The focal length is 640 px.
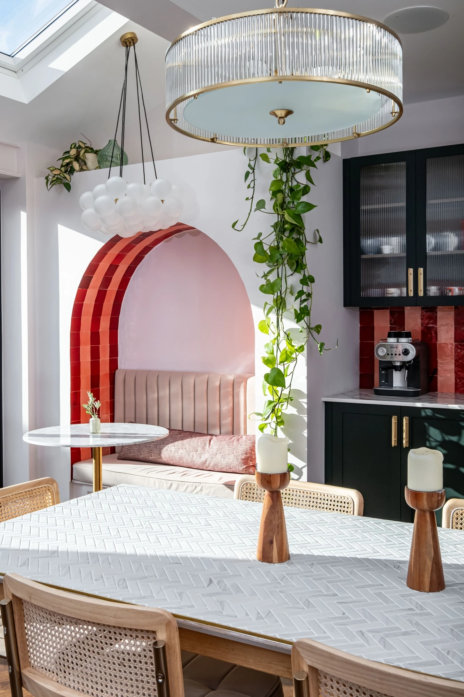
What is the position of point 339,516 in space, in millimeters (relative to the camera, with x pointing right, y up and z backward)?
(363, -568, -2170)

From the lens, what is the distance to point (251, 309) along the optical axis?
13.9 ft

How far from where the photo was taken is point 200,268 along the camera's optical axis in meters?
4.93

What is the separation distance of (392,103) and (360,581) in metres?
1.23

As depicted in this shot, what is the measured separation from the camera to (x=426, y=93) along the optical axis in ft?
13.5

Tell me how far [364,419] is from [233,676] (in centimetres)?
225

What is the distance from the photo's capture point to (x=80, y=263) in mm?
4520

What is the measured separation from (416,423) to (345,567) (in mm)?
2097

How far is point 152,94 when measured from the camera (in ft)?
14.8

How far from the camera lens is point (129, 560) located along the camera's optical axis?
1771 millimetres

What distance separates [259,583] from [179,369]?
349 cm

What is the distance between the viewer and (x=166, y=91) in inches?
59.8

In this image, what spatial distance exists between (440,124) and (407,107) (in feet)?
0.93

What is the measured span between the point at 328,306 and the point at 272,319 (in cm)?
48

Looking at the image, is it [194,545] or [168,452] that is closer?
[194,545]

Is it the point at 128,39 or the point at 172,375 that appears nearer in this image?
the point at 128,39

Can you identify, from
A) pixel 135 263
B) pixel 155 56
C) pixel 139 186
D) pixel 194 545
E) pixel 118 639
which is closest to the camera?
pixel 118 639

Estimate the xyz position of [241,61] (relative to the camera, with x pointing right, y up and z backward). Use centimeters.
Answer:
(2, 61, -137)

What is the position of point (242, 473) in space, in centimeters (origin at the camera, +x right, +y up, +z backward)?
(7, -79, -407)

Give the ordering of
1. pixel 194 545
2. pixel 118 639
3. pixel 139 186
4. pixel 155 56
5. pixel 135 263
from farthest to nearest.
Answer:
1. pixel 135 263
2. pixel 155 56
3. pixel 139 186
4. pixel 194 545
5. pixel 118 639

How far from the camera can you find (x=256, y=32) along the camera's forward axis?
4.44ft

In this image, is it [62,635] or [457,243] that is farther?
[457,243]

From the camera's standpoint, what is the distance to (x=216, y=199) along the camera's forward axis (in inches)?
153
